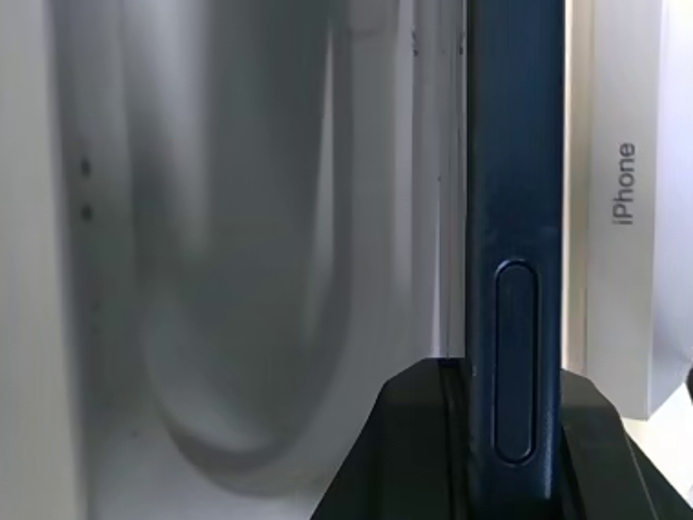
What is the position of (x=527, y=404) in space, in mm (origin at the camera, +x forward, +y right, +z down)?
(62, 16, 13)

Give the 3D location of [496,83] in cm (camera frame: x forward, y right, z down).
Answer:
(6.5, 1.4, -1.6)

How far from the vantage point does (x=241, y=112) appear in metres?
0.11

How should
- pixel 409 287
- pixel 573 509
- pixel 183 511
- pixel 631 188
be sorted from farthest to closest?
pixel 631 188 → pixel 409 287 → pixel 183 511 → pixel 573 509

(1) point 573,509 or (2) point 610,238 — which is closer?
(1) point 573,509

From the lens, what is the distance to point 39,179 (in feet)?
0.26

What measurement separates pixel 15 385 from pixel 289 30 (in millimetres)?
67

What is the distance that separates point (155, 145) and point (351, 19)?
0.05 metres

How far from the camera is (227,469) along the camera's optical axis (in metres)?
0.11

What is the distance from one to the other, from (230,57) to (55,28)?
0.110 feet

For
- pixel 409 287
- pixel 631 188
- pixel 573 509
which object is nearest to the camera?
pixel 573 509

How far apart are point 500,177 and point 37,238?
0.161 ft

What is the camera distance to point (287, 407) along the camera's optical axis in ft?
0.39

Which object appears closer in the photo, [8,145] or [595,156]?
[8,145]

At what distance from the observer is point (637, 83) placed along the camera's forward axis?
0.812 feet

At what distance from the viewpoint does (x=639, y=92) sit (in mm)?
247

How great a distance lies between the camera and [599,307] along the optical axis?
0.838ft

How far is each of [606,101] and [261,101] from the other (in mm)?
176

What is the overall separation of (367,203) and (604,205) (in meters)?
0.15

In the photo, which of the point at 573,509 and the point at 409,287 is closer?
the point at 573,509

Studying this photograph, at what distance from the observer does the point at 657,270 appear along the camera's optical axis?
248 mm

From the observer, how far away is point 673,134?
0.26 metres

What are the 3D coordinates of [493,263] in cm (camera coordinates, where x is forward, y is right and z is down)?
(6.3, 1.3, 0.0)
